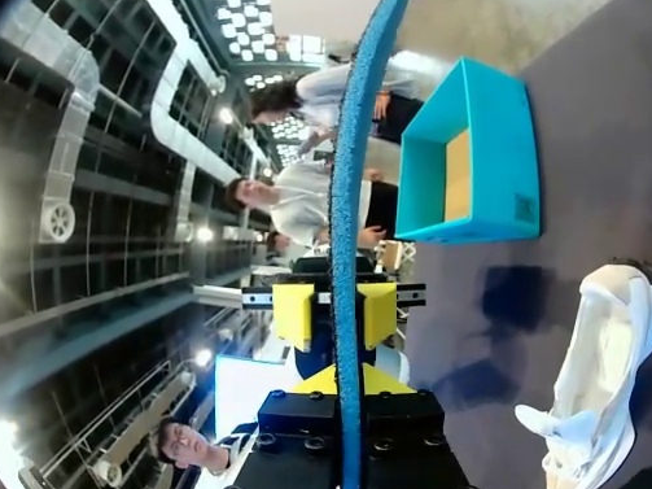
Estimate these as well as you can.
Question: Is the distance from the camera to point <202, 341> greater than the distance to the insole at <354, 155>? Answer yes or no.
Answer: Yes

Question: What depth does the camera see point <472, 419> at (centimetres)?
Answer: Looks like 41.4 cm.

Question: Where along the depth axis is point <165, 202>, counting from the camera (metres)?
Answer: 5.573 m or so.

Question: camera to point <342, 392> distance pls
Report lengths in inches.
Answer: Roughly 2.9 in from the viewpoint.

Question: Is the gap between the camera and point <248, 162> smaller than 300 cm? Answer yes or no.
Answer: No

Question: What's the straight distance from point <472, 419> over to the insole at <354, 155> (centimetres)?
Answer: Roughly 58.8 cm.

